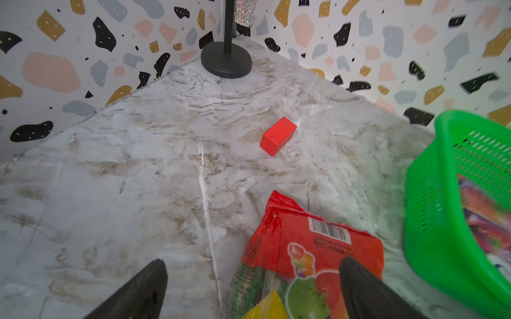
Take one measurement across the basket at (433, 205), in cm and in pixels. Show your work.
Actual size ≈ 23.5 cm
Edges: (457, 110), (457, 299)
Size in the image = 299 - 110 = 189 px
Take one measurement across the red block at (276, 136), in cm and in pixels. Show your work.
Actual size ≈ 6.2 cm
Edges: (264, 149), (291, 122)
Size in the image = √((291 - 264)² + (149 - 122)²) = 38 px
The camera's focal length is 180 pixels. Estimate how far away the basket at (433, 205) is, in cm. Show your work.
Distance from the camera = focal length · actual size / size in the image = 180 · 23.5 / 189 = 22.4 cm
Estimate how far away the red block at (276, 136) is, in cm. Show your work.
Distance from the camera = focal length · actual size / size in the image = 180 · 6.2 / 38 = 29.4 cm
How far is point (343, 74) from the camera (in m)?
0.434
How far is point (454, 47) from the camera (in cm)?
32.4
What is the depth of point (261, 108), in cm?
34.1
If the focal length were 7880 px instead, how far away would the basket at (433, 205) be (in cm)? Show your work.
Distance from the camera = focal length · actual size / size in the image = 7880 · 23.5 / 189 = 979.8 cm
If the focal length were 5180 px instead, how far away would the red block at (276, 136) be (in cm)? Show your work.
Distance from the camera = focal length · actual size / size in the image = 5180 · 6.2 / 38 = 845.2 cm
